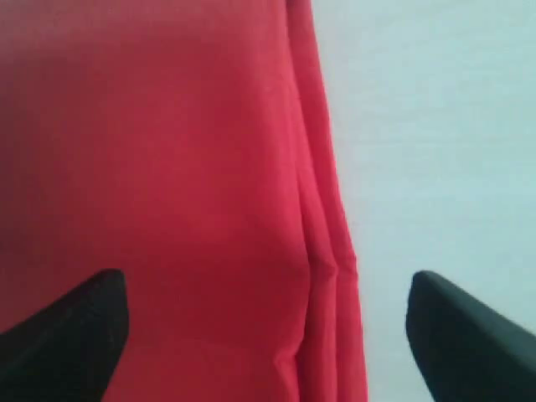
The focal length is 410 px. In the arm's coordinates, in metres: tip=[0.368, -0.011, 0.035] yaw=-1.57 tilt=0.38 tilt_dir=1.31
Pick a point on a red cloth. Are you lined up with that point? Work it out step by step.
Red cloth: pixel (166, 154)
Where the gripper would land: (306, 250)
Offset right in the image ≈ -0.060 m
Offset up in the image ≈ 0.031 m
Image right, in the arm's axes = (cos(yaw), sin(yaw)) = (cos(-1.57), sin(-1.57)) = (0.001, -1.000)
Image up, in the arm's axes = (-sin(yaw), cos(yaw)) = (1.000, 0.001)
Move = offset right × image right + offset up × image up = -0.060 × (0.001, -1.000) + 0.031 × (1.000, 0.001) = (0.031, 0.060) m
New position = tip + move = (0.368, -0.011) + (0.031, 0.060) = (0.399, 0.049) m
Length of the move = √(0.031² + 0.060²) = 0.068 m
Lined up (within 0.02 m)? 0.068 ≥ 0.02, so no
